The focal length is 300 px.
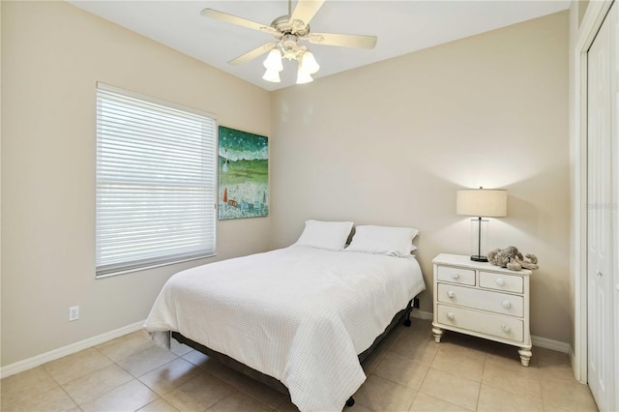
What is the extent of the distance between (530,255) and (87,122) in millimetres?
3835

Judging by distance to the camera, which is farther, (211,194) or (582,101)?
(211,194)

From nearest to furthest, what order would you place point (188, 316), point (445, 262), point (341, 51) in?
point (188, 316) < point (445, 262) < point (341, 51)

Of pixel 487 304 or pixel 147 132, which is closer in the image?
pixel 487 304

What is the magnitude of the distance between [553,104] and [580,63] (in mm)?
487

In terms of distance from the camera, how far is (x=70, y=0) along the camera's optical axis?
2.37 m

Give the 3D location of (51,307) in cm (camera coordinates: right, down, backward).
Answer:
(-204, 80, -234)

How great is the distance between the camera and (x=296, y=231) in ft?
13.6

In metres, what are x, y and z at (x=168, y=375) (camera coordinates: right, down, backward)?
(-1.01, 1.21, -2.11)

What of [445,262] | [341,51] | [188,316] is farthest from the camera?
[341,51]

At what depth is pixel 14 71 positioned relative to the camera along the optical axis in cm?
213

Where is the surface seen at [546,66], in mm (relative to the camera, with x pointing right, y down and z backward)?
(2027, -1193, -2521)

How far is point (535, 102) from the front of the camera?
257cm

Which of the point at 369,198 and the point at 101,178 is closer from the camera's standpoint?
the point at 101,178

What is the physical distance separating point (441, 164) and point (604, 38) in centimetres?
150

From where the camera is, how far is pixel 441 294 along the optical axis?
2.56 meters

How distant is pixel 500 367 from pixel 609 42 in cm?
218

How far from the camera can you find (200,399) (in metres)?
1.86

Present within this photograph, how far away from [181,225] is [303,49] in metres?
2.24

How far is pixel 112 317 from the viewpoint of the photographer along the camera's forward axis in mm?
2697

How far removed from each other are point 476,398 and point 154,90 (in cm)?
371

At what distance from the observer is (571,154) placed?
2340mm

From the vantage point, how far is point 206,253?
11.7ft
